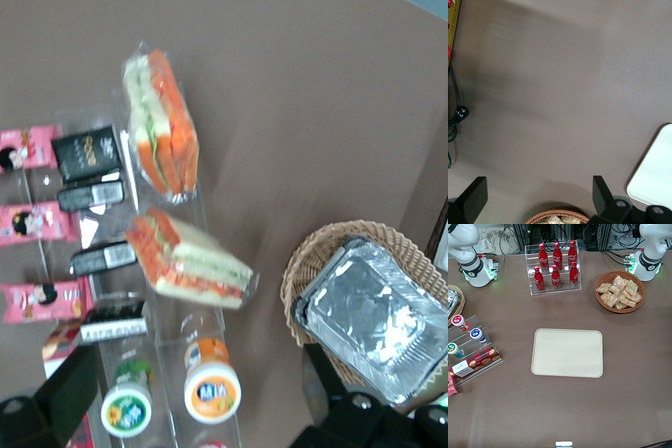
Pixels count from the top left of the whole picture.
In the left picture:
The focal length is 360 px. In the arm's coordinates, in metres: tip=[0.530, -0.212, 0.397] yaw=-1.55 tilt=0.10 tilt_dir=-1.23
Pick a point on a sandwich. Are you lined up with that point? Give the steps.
Sandwich: pixel (188, 262)
Going straight down, the gripper lands at: (197, 266)
Gap right in the image ~ -0.008 m
Gap up in the image ~ 0.006 m
Image right, in the arm's axes = (cos(yaw), sin(yaw)) = (cos(-1.55), sin(-1.55)) = (0.021, -1.000)
Image up, in the arm's axes = (-sin(yaw), cos(yaw)) = (1.000, 0.021)
Move = gap right * image right + gap up * image up = -0.008 * (0.021, -1.000) + 0.006 * (1.000, 0.021) = (0.006, 0.008) m
New position = tip + move = (0.530, -0.212) + (0.006, 0.008) = (0.536, -0.204) m
Distance to move = sqrt(0.006**2 + 0.008**2) = 0.010 m
Lined up (within 0.02 m)? 0.010 < 0.02, so yes
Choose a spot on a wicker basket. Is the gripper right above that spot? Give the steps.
Wicker basket: pixel (319, 256)
Going straight down, the gripper lands at: (197, 266)
Gap right in the image ~ 0.182 m
Gap up in the image ~ -0.035 m (as if seen from straight overhead; perspective puts the point's pixel above the landing spot)
Image right, in the arm's axes = (cos(yaw), sin(yaw)) = (cos(-1.55), sin(-1.55)) = (0.021, -1.000)
Image up, in the arm's axes = (-sin(yaw), cos(yaw)) = (1.000, 0.021)
Move = gap right * image right + gap up * image up = 0.182 * (0.021, -1.000) + (-0.035) * (1.000, 0.021) = (-0.031, -0.183) m
New position = tip + move = (0.530, -0.212) + (-0.031, -0.183) = (0.499, -0.395) m
Distance to move = sqrt((-0.031)**2 + (-0.183)**2) = 0.186 m
Lined up (within 0.02 m)? 0.186 >= 0.02, so no
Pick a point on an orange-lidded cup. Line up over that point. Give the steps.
Orange-lidded cup: pixel (213, 393)
Going straight down, the gripper lands at: (197, 266)
Gap right in the image ~ 0.011 m
Gap up in the image ~ -0.124 m
Image right, in the arm's axes = (cos(yaw), sin(yaw)) = (cos(-1.55), sin(-1.55)) = (0.021, -1.000)
Image up, in the arm's axes = (-sin(yaw), cos(yaw)) = (1.000, 0.021)
Move = gap right * image right + gap up * image up = 0.011 * (0.021, -1.000) + (-0.124) * (1.000, 0.021) = (-0.124, -0.014) m
New position = tip + move = (0.530, -0.212) + (-0.124, -0.014) = (0.406, -0.226) m
Distance to move = sqrt((-0.124)**2 + (-0.014)**2) = 0.125 m
Lined up before moving (within 0.02 m)? 0.125 >= 0.02, so no
